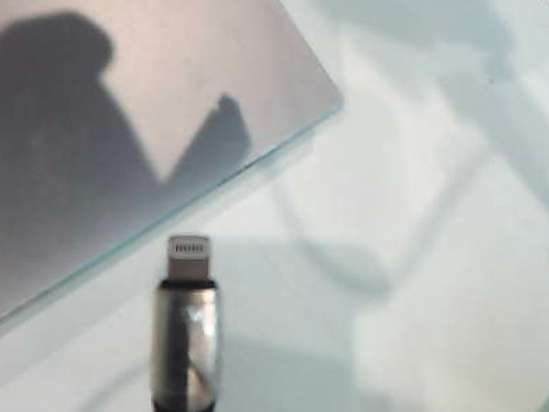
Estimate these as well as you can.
Need the farther of the surface at <267, 298> and the surface at <80, 287> from the camera. -> The surface at <267, 298>.
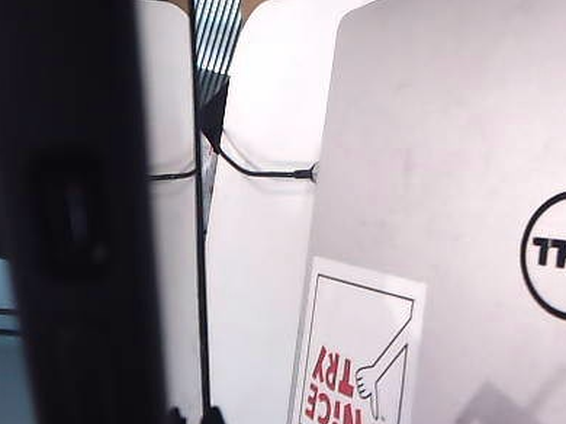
Need the farther of the surface at <481, 174> and the surface at <250, 80> from the camera. -> The surface at <250, 80>.
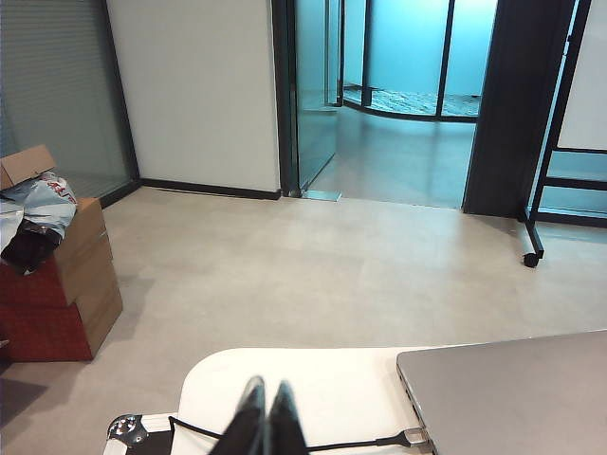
Need the farther of the surface at <401, 244> and the surface at <187, 206> from the camera. -> The surface at <187, 206>.
